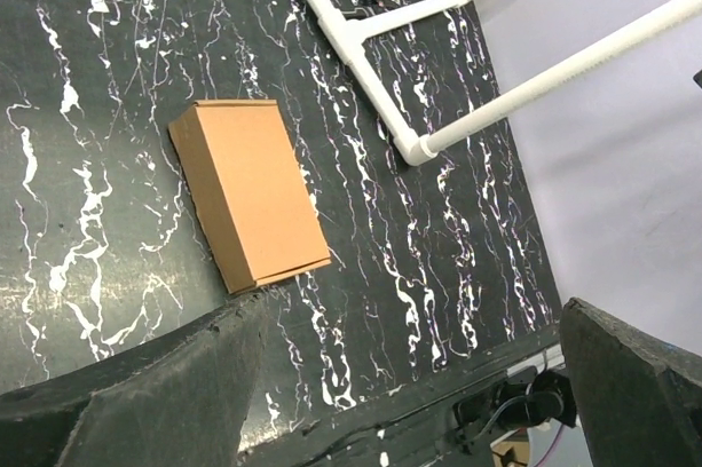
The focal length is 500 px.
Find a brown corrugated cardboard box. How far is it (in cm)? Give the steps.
Location: (254, 208)
Endpoints: (216, 100), (279, 279)
Size in pixels = sqrt((279 - 216)^2 + (279 - 100)^2) = 190 px
Actual size: about 18.3 cm
Distance = focal length * actual size / size in pixels = 500 * 18.3 / 190 = 48.2 cm
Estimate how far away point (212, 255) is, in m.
0.487
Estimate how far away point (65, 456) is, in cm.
6.4
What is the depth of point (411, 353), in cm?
63.6
